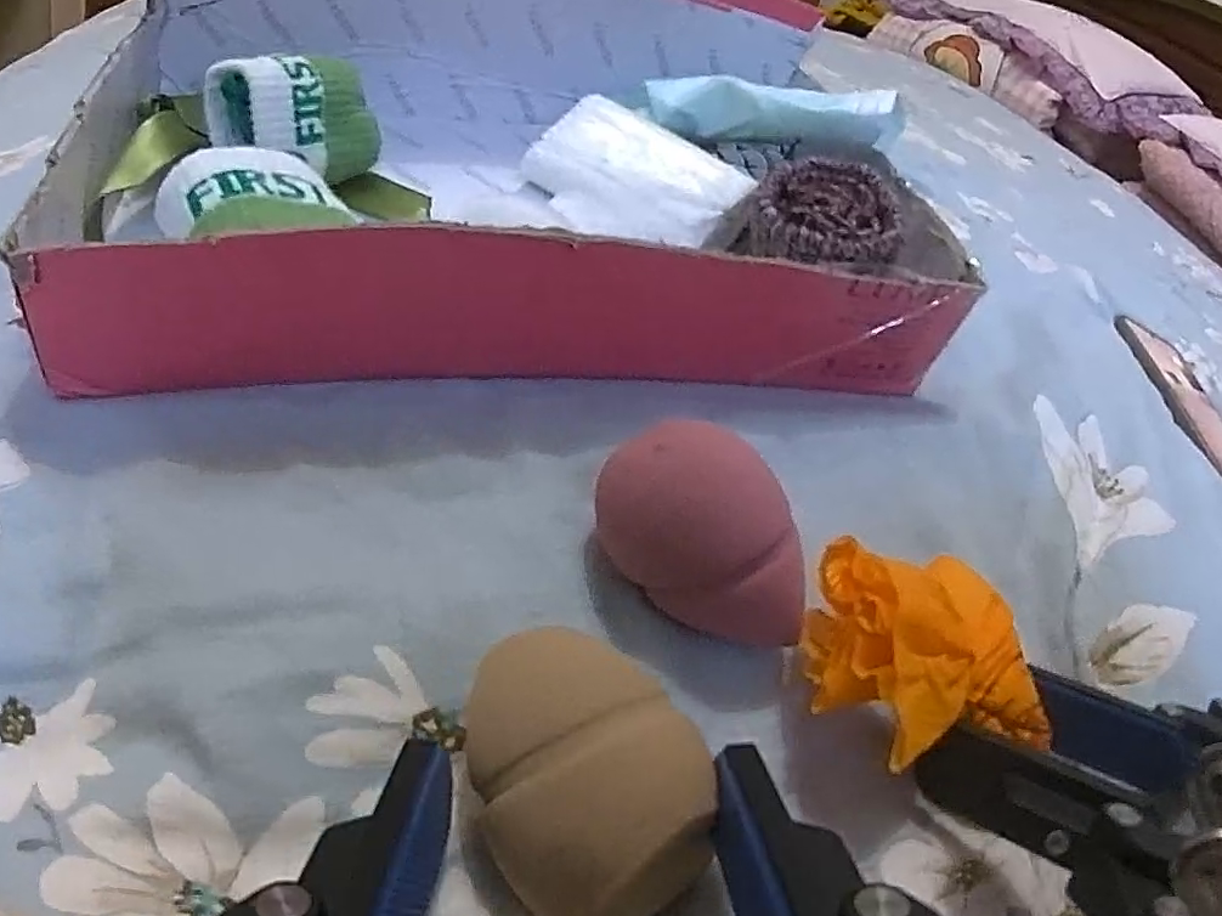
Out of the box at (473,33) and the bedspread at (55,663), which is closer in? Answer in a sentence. Looking at the box at (473,33) and the bedspread at (55,663), the camera sits closer to the bedspread.
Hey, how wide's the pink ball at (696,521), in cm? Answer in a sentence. The pink ball at (696,521) has a width of 4.1 cm.
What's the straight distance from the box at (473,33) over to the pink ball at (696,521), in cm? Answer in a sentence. The real-world distance between the box at (473,33) and the pink ball at (696,521) is approximately 23.7 cm.
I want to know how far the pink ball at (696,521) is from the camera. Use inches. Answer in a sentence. In camera coordinates, the pink ball at (696,521) has a depth of 5.6 in.
